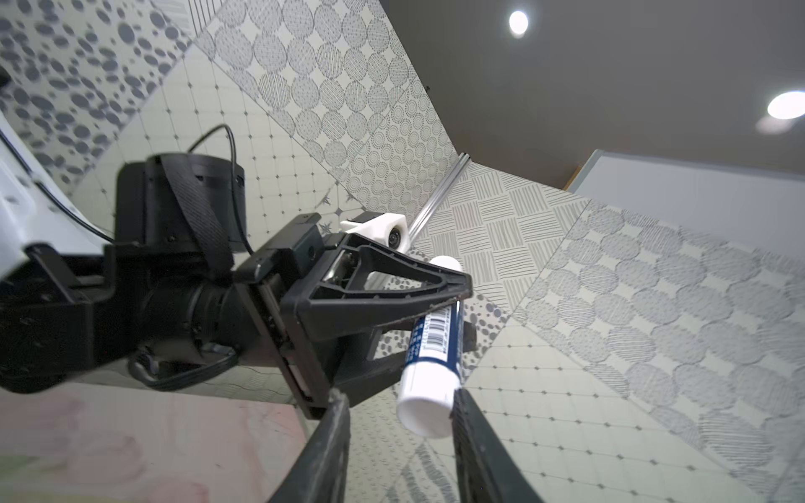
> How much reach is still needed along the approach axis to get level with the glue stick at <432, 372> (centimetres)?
To be level with the glue stick at <432, 372>, the gripper must still advance 1.2 cm.
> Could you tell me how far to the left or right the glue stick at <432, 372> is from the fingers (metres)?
The lateral offset of the glue stick at <432, 372> from the gripper fingertips is 0.012 m right.
